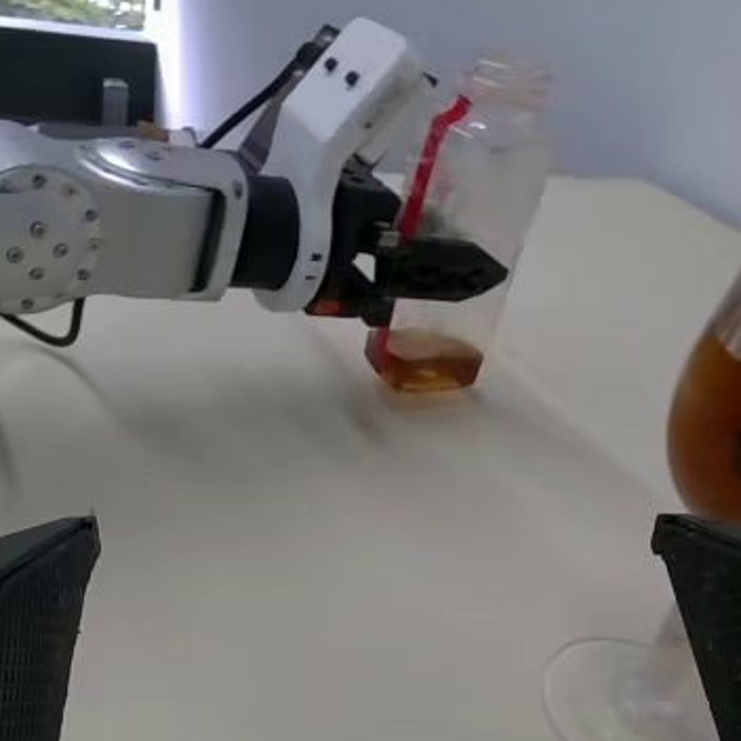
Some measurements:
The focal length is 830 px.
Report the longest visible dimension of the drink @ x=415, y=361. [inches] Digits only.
2.4
